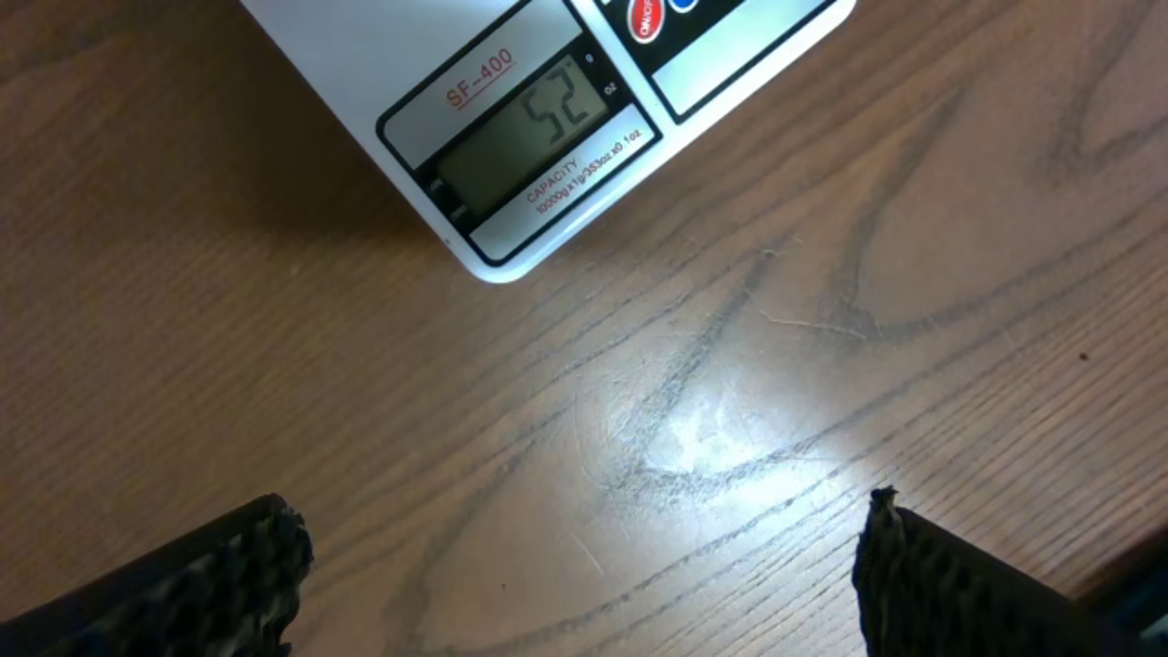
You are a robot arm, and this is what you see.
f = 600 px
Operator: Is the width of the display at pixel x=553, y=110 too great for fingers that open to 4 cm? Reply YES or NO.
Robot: NO.
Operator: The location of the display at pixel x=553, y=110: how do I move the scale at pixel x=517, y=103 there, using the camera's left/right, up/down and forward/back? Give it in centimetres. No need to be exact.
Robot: 1 cm right, then 0 cm down, then 0 cm forward.
